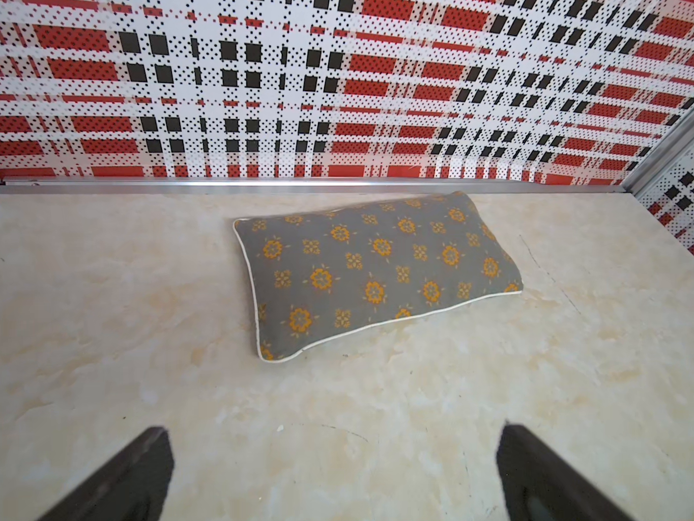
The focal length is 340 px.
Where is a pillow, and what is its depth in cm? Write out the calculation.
Position in the image: (352, 269)
Opposite edges: (368, 203), (390, 321)
Span in pixels = sqrt((390 - 368)^2 + (321 - 203)^2) = 120 px
True span ≈ 15.1 cm
Distance = focal length * true span / span in pixels = 340 * 15.1 / 120 = 42.8 cm
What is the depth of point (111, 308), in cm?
37.2
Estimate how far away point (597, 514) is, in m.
0.063
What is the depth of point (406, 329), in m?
0.426
